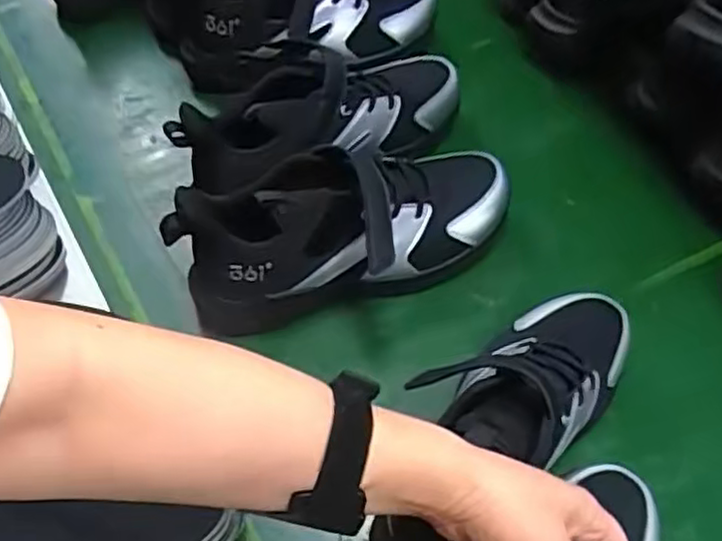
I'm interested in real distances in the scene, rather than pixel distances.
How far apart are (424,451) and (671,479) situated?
0.896 feet

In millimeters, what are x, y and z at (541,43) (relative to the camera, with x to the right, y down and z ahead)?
(172, -214, 734)

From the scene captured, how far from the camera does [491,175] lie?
2.004ft

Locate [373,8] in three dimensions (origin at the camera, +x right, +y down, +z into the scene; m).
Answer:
(0.009, -0.248, 0.729)

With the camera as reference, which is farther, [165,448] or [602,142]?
[602,142]

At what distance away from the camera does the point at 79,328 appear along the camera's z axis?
0.862 feet

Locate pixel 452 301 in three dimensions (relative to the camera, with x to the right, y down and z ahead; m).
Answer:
(0.076, 0.030, 0.597)

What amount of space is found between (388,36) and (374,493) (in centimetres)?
53.7

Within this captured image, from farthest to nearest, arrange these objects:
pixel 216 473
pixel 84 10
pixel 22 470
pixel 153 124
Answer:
1. pixel 84 10
2. pixel 153 124
3. pixel 216 473
4. pixel 22 470

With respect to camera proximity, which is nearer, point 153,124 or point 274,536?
point 274,536

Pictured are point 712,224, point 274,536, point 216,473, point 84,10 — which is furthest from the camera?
point 84,10

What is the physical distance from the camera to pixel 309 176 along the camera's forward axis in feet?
1.765

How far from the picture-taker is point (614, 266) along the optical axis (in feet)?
2.016

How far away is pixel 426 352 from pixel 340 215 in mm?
134

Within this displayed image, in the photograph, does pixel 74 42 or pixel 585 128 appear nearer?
pixel 585 128

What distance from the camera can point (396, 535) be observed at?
0.439 m

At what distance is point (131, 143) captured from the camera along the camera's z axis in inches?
27.82

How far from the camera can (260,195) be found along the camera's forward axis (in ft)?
1.760

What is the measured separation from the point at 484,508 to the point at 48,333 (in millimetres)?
208

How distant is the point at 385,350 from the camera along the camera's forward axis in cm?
57.8

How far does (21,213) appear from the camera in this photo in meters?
0.530

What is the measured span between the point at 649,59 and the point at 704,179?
0.423ft

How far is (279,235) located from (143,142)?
252mm
